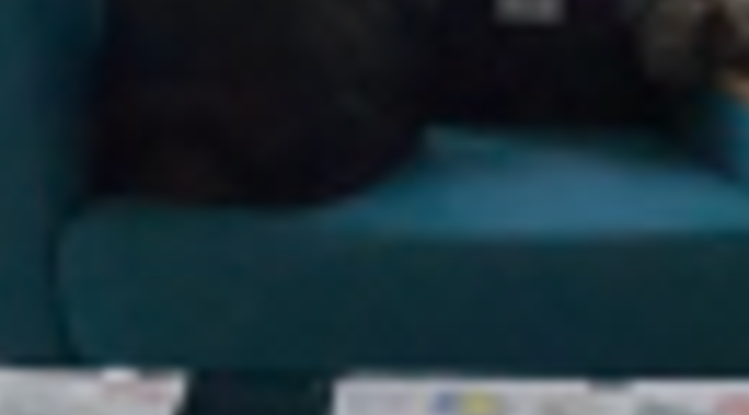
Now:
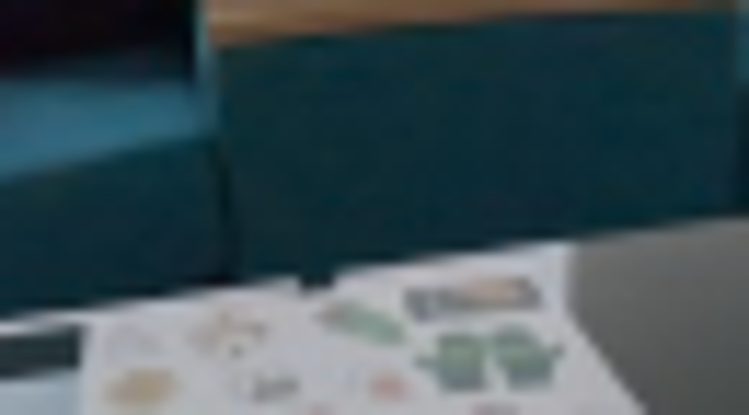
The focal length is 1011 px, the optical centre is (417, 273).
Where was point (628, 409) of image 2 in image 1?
out of view
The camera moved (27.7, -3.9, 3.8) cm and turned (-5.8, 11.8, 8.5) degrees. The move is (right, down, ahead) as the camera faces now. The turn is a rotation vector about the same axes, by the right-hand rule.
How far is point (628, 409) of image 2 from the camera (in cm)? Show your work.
In image 1: out of view, so can't triangulate
Depth by eye: about 36.7 cm
